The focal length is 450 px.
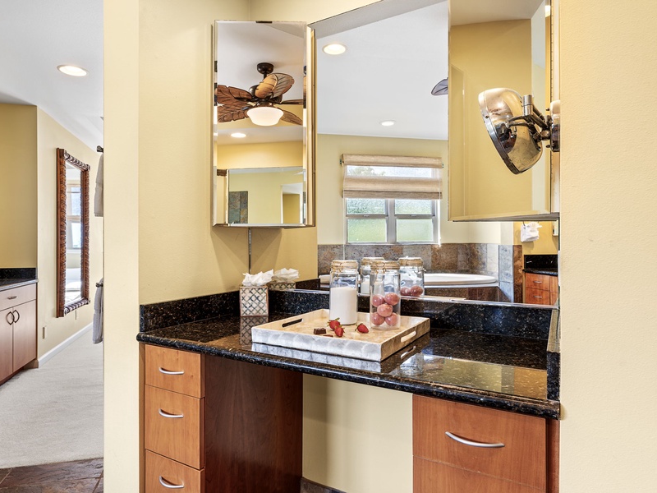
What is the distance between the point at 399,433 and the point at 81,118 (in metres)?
4.48

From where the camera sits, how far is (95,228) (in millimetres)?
5766

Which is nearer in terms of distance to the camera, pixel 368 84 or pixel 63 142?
pixel 368 84

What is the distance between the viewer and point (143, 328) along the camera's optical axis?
65.9 inches

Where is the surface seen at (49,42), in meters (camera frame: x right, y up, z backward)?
(-1.77, 1.29, -2.79)

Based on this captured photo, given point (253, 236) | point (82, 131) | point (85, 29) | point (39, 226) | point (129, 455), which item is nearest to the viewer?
point (129, 455)

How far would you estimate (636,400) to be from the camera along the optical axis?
880 mm

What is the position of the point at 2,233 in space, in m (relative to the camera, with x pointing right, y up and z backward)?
(-2.99, 0.12, -4.03)

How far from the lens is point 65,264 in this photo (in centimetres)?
479

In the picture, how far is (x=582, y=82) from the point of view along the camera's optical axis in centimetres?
93

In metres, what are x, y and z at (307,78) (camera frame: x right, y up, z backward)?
(-0.09, 0.74, -1.99)

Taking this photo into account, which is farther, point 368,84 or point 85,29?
point 85,29

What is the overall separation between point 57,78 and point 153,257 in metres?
2.61

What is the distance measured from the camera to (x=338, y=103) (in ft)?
6.42

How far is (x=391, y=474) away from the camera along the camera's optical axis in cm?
182

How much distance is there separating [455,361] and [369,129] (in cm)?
104

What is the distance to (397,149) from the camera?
1.81m

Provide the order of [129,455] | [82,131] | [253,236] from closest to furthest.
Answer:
[129,455] < [253,236] < [82,131]

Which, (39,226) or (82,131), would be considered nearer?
(39,226)

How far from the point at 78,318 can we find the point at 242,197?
4.51 metres

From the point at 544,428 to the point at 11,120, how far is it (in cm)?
482

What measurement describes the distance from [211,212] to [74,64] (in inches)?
83.2

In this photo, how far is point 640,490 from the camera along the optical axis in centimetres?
88
